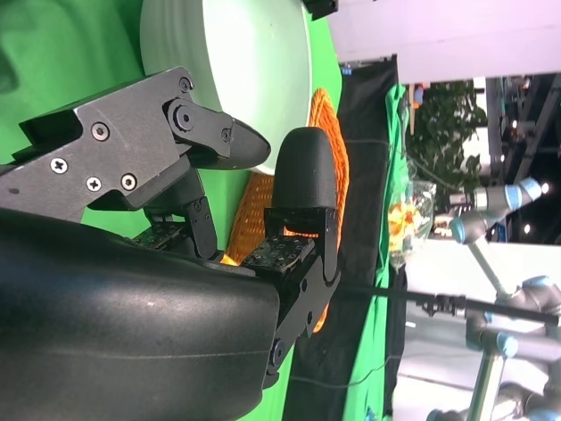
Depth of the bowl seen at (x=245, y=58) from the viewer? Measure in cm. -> 34.1
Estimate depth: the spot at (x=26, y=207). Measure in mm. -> 76
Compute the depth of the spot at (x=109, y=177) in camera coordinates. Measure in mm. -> 93
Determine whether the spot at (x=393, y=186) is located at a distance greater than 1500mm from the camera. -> no
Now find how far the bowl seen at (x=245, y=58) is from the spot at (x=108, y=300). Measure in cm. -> 32.2
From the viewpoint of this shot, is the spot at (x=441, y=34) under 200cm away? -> no
